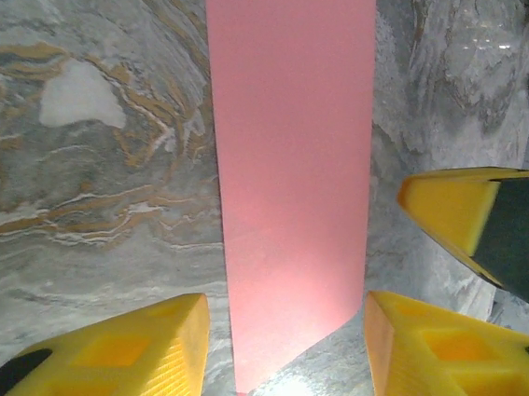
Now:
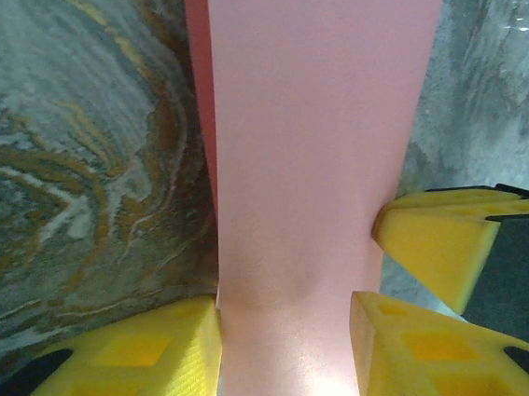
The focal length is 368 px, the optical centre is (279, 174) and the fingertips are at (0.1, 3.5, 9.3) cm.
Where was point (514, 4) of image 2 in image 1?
[447, 24]
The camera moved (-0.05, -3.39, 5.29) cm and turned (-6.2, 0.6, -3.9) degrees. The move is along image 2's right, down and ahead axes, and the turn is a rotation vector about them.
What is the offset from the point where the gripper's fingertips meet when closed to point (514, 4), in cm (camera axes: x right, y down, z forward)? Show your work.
In image 1: (447, 24)
Lens distortion: small
Without the rotation = (447, 24) rotated by (6.2, -0.6, 3.9) degrees = (462, -11)
Shift in x = 462 - 514 = -52 px
Pixels from centre = 462 - 279 = 183 px
Depth = (focal length * move right - pixels from centre * move ahead) / shift = (368 * (-0.05) - 183 * 5.29) / (-52) = (-18.4 - 968.07) / (-52) = -986.47 / (-52) = 19.0 cm
Right of the camera ~ 12.3 cm
Down from the camera ~ -9.0 cm
Offset = (right, down, depth) - fingertips = (12.3, -9.0, 19.0) - (0.1, 3.5, 9.3) = (12.2, -12.5, 9.7) cm
Would the fingertips close on that exact spot? no
